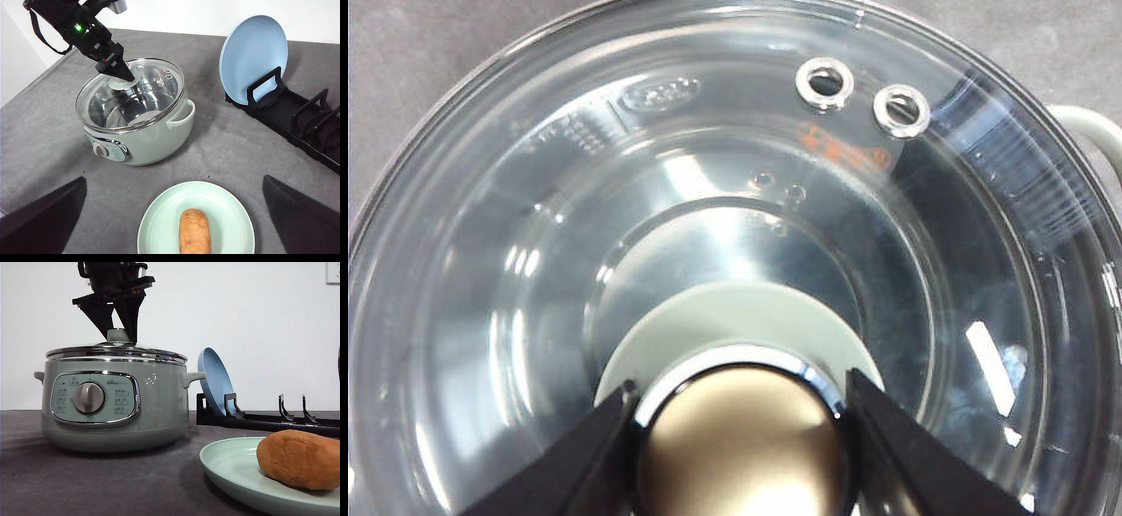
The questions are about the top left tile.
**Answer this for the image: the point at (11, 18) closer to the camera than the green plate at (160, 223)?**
No.

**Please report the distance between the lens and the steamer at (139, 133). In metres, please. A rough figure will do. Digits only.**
0.45

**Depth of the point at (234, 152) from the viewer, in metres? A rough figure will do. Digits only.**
0.53

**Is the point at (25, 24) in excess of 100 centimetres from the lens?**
Yes.

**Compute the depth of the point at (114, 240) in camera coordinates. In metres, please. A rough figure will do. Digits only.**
0.46

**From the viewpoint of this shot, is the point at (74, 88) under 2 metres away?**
Yes.

